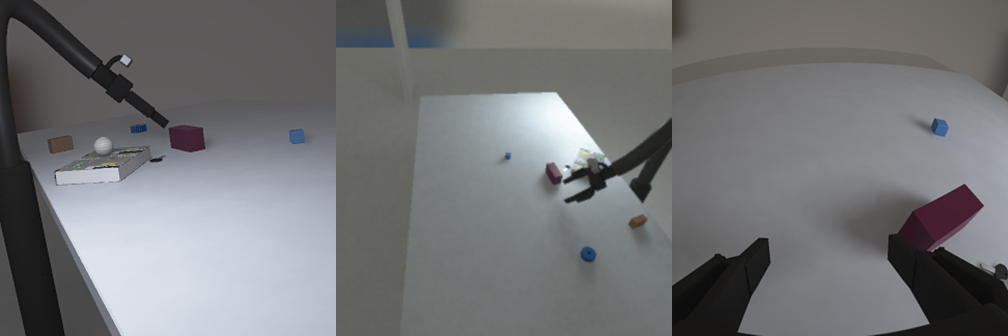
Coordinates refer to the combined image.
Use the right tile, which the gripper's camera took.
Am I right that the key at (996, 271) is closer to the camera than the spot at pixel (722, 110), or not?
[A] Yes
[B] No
A

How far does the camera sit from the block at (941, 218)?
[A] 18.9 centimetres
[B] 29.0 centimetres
A

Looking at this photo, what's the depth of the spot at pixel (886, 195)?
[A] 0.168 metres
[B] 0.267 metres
B

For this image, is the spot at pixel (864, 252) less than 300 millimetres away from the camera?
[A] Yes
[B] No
A

